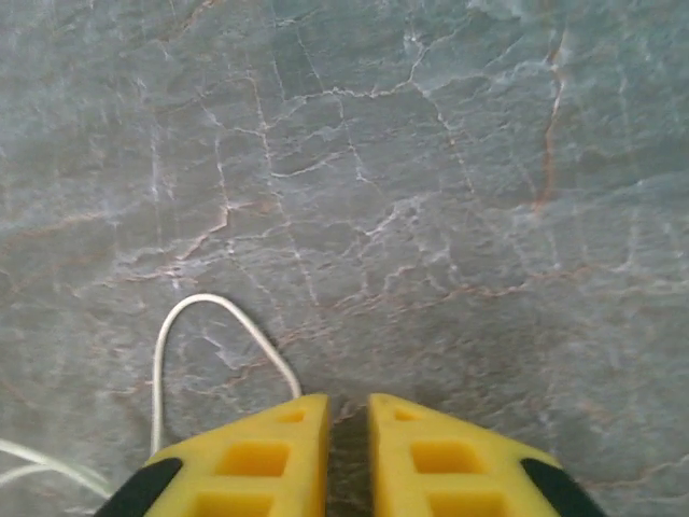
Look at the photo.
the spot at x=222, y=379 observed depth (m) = 0.106
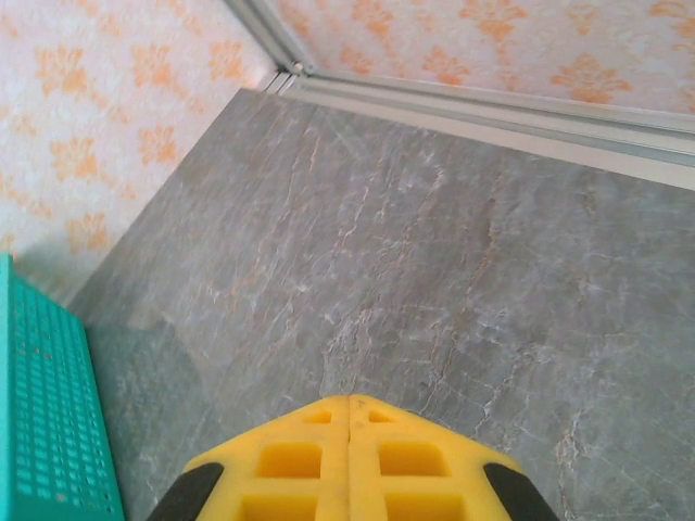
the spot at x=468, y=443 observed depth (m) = 0.070
